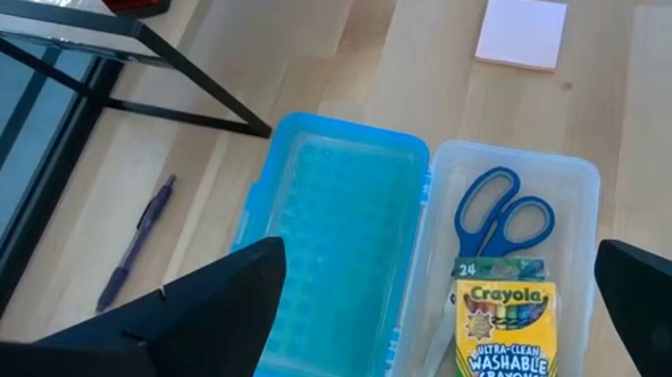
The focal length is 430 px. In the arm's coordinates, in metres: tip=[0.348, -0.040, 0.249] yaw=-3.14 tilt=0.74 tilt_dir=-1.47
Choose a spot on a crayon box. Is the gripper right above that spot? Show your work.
Crayon box: pixel (505, 351)
Spot straight below the gripper: (444, 333)
Error right in the picture ≈ 0.042 m
Error up in the picture ≈ -0.015 m
Picture right, in the arm's axes = (cos(yaw), sin(yaw)) = (cos(-3.14), sin(-3.14)) = (-1.000, -0.002)
Picture up, in the arm's axes = (-sin(yaw), cos(yaw)) = (0.002, -1.000)
Move = error right * picture right + error up * picture up = 0.042 * (-1.000, -0.002) + (-0.015) * (0.002, -1.000) = (-0.042, 0.015) m
Target = tip + move = (0.348, -0.040) + (-0.042, 0.015) = (0.306, -0.025) m
Length of the move = sqrt((-0.042)^2 + 0.015^2) = 0.045 m
Lined up (within 0.02 m)? 0.045 >= 0.02, so no
